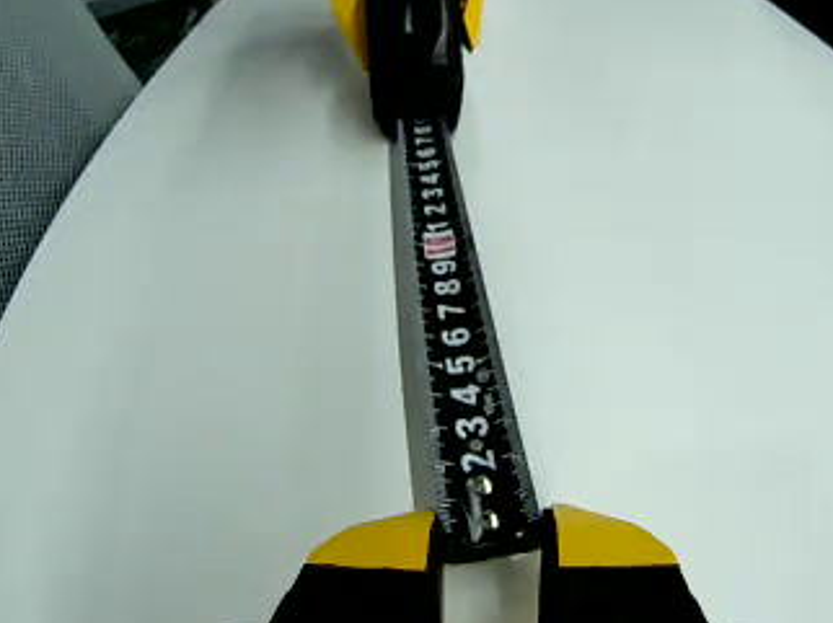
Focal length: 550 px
<question>teleop here, will the tape measure fit between the pads at 10 millimeters open?</question>
<answer>no</answer>
<question>What's the depth of the tape measure in this frame? Reply in plain English.</question>
<answer>Roughly 123 millimeters.</answer>
